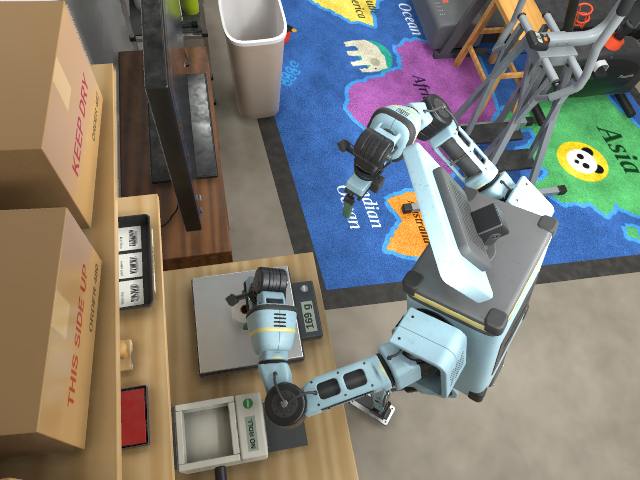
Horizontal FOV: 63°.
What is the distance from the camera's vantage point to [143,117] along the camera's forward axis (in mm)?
2126

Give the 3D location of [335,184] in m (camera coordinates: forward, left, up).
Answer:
(2.919, -0.086, 0.309)

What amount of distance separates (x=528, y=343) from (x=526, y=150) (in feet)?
3.559

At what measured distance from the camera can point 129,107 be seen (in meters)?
2.144

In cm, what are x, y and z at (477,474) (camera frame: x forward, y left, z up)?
(227.9, -68.5, -102.0)

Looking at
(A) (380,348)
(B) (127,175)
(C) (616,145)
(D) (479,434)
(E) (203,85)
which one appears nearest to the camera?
(A) (380,348)

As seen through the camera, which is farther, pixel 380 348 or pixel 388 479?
pixel 388 479

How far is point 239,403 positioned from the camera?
4.477 feet

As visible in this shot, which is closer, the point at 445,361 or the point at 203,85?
the point at 445,361

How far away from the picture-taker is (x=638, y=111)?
11.130 ft

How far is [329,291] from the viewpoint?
261.7cm

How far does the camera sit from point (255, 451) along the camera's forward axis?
1.314 metres

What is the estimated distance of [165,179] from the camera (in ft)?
6.486

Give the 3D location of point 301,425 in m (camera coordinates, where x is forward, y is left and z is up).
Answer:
(1.442, 0.051, -0.510)

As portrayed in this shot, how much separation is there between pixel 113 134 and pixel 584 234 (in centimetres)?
276.1

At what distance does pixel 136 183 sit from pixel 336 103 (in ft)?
5.189

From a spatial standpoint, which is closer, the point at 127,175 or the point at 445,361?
the point at 445,361

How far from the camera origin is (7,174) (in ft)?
1.975

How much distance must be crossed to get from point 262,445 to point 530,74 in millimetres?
2264

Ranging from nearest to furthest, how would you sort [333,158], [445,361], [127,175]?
[445,361]
[127,175]
[333,158]

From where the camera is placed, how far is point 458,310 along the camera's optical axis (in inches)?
45.82

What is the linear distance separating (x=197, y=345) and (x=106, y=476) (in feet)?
2.987

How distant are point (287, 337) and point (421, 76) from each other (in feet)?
8.478
